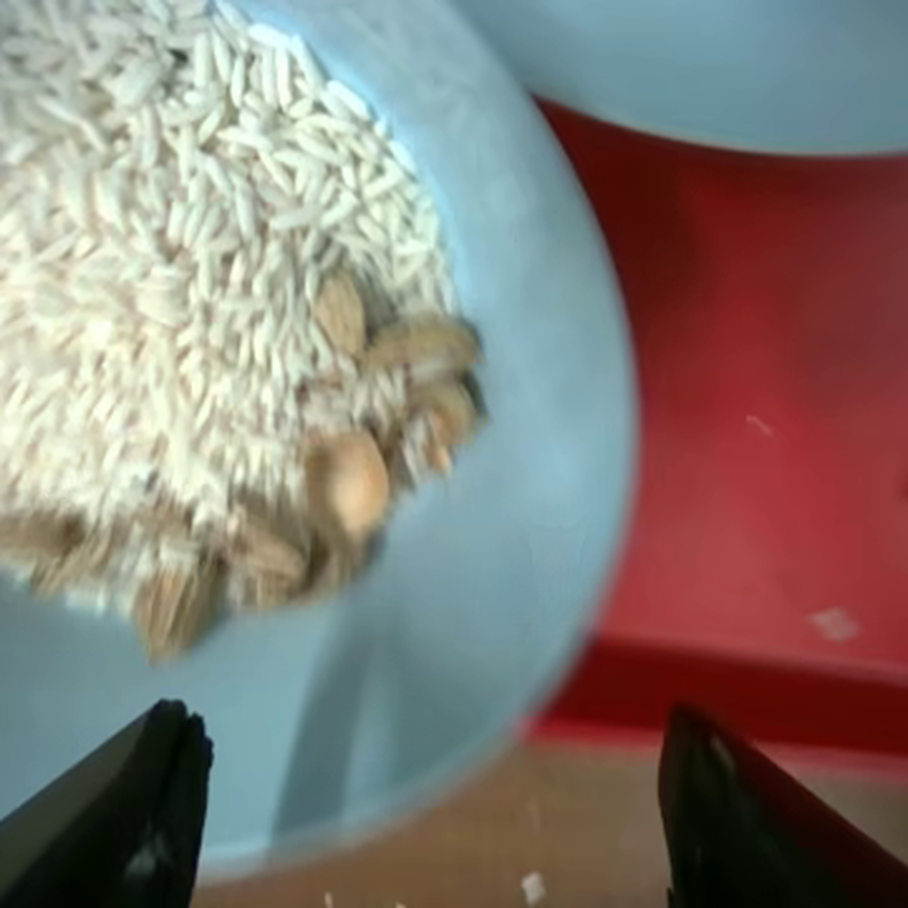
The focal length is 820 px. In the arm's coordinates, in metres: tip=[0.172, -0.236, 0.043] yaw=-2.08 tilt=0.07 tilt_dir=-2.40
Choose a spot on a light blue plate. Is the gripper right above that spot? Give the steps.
Light blue plate: pixel (795, 76)
Spot straight below the gripper: (408, 504)
Offset right in the picture ≈ 0.053 m
Offset up in the picture ≈ 0.069 m
Picture right, in the arm's axes = (cos(yaw), sin(yaw)) = (cos(-2.08), sin(-2.08)) = (-0.487, -0.873)
Picture up, in the arm's axes = (-sin(yaw), cos(yaw)) = (0.873, -0.487)
Move = offset right × picture right + offset up × picture up = 0.053 × (-0.487, -0.873) + 0.069 × (0.873, -0.487) = (0.034, -0.080) m
New position = tip + move = (0.172, -0.236) + (0.034, -0.080) = (0.206, -0.316) m
Length of the move = √(0.034² + (-0.080)²) = 0.087 m
Lined up (within 0.02 m)? 0.087 ≥ 0.02, so no
